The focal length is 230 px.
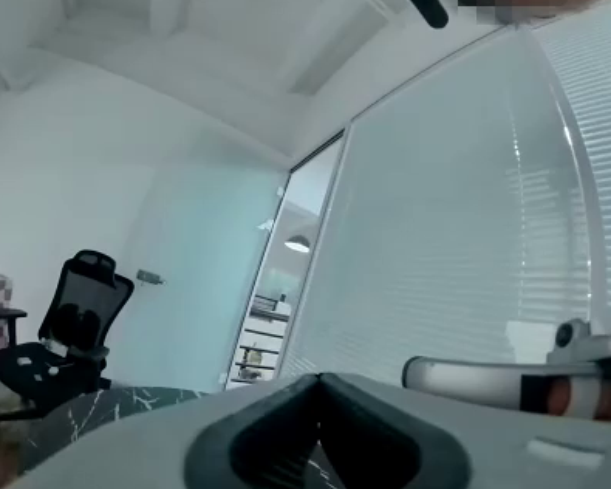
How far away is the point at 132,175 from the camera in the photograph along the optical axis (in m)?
1.611

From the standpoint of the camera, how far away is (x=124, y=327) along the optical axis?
4.829 feet

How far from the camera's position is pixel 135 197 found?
1.613 m

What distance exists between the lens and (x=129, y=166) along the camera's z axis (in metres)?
1.603

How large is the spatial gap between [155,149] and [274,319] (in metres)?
1.948

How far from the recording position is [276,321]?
2.417 metres

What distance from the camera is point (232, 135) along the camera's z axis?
6.688 ft

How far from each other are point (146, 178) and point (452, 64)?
213.1cm

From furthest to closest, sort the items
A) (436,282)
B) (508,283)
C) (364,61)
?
(364,61), (436,282), (508,283)

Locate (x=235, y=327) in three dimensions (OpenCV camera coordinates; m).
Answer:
(-0.608, 0.708, 1.908)

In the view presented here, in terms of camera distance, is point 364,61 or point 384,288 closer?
point 384,288

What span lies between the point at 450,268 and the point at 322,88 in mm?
2710

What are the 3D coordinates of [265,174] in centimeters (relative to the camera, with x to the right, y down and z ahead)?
(-38.0, -66.5, 216.7)

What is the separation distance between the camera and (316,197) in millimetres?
2427

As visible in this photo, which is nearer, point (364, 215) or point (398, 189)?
point (398, 189)

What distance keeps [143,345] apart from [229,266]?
0.941 meters

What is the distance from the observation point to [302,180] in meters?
2.257

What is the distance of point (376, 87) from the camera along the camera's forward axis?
133.7cm

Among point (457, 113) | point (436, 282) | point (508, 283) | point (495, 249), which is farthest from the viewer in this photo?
point (457, 113)

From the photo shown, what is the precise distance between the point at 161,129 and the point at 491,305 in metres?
2.393

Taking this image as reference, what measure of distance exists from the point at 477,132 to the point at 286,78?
251.5 cm

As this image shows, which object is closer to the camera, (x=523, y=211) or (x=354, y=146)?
(x=523, y=211)

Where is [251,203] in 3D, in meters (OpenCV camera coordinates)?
(-0.485, -0.370, 2.074)
